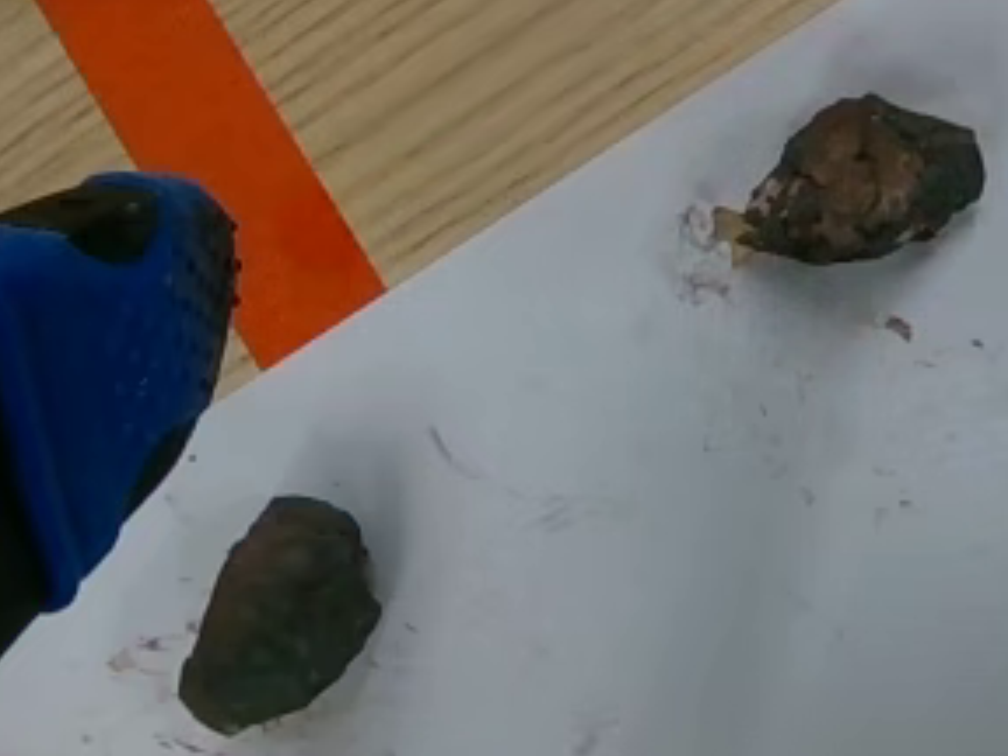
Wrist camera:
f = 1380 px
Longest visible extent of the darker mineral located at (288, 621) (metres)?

That's around 0.028 metres.

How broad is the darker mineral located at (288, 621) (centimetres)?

Approximately 1.9 centimetres.

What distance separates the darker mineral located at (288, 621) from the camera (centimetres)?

I'd estimate 16.2 centimetres.

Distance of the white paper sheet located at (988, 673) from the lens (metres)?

Approximately 0.172 metres.

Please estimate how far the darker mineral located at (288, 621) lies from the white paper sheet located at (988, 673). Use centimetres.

I get 8.6 centimetres.

